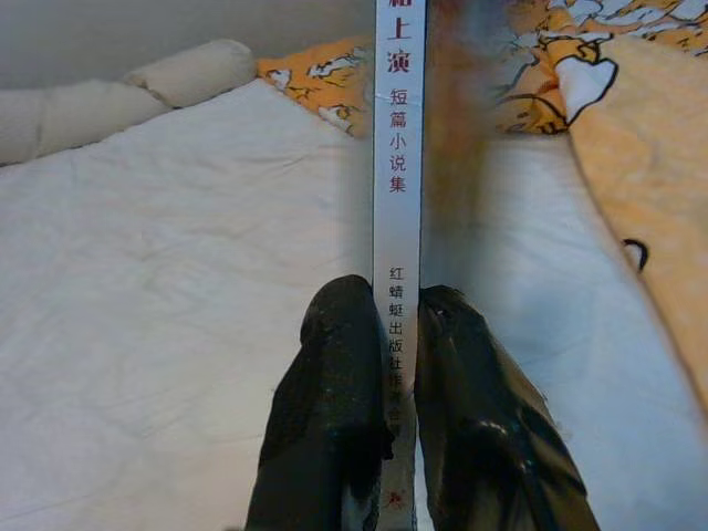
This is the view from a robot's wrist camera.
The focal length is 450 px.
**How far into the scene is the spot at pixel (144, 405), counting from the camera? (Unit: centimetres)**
36.8 cm

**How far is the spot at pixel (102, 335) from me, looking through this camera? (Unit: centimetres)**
44.9 cm

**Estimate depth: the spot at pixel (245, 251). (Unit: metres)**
0.520 m

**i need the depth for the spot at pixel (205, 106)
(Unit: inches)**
40.1 in

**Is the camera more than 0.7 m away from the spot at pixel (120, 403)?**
no

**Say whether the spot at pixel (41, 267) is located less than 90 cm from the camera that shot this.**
yes

